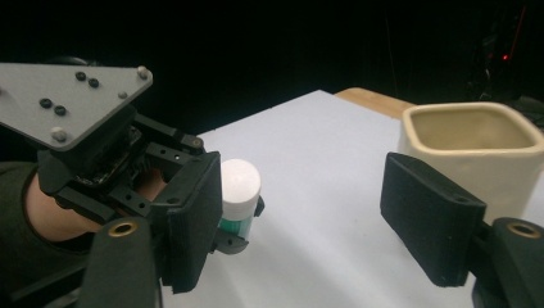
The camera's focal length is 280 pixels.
Range to the capped glue stick at (239, 193)?
173 mm
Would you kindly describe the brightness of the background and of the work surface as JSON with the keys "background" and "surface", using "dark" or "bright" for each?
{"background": "dark", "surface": "bright"}
Is it the case that point (250, 250) lies farther from the camera than point (119, 177)? (yes/no)
yes
From the camera's viewpoint, is point (397, 253) closer in than point (477, 16)? (yes/no)
yes
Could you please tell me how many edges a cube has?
A cube has twelve edges.
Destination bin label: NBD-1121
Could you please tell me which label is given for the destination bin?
The destination bin label is NBD-1121.
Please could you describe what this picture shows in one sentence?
A black gripper's open jaws frame a white work surface with a cream-coloured square pot on the right, while another black gripper device on the left is by a small white-capped cylinder with a teal band.
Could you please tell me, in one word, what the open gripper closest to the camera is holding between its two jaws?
Nothing
